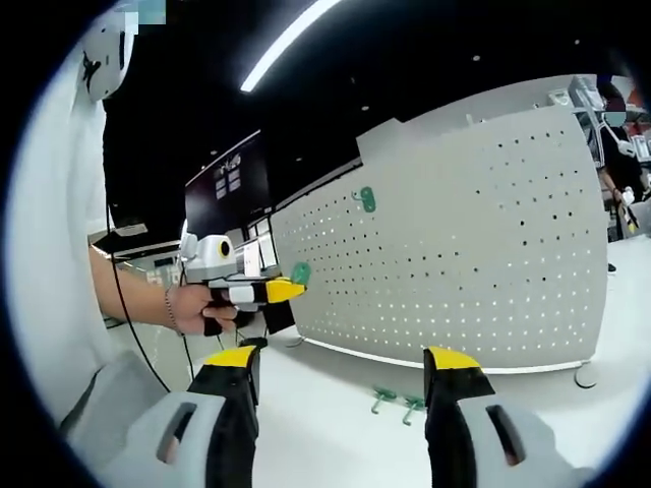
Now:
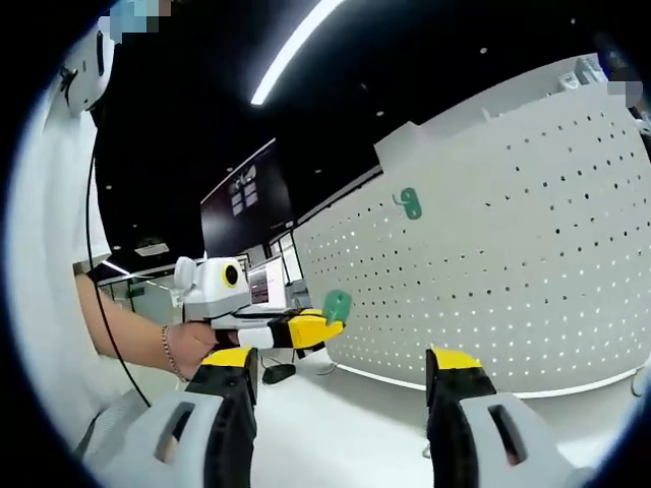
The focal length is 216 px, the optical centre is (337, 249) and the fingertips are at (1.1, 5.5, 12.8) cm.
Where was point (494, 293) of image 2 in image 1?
[449, 274]
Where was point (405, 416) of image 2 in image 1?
[364, 381]
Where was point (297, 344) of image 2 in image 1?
[271, 298]
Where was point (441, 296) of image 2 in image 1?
[400, 276]
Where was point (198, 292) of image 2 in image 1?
[199, 260]
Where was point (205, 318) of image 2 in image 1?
[204, 280]
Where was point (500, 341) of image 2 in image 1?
[454, 317]
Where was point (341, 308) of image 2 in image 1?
[303, 275]
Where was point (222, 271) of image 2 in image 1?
[218, 245]
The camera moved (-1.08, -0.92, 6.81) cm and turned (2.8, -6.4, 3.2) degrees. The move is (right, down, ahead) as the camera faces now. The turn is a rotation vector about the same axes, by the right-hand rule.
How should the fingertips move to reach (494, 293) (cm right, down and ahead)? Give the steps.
Match in image 1: (449, 274)
Lens distortion: too large to triangulate
Depth by eye ≈ 20.8 cm
Right of the camera ≈ 19.2 cm
Down from the camera ≈ 5.3 cm
From the fingertips = (right, down, depth) − fingertips = (19.2, 5.3, 20.8) − (1.1, 5.5, 12.8) = (18.1, -0.2, 8.0) cm
Between the fingers? no
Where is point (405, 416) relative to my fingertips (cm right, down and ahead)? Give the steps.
Match in image 1: (364, 381)
Lens distortion: too large to triangulate
Depth by eye ≈ 25.3 cm
Right of the camera ≈ 10.7 cm
Down from the camera ≈ 26.5 cm
From the fingertips = (right, down, depth) − fingertips = (10.7, 26.5, 25.3) − (1.1, 5.5, 12.8) = (9.6, 21.0, 12.5) cm
Between the fingers? no
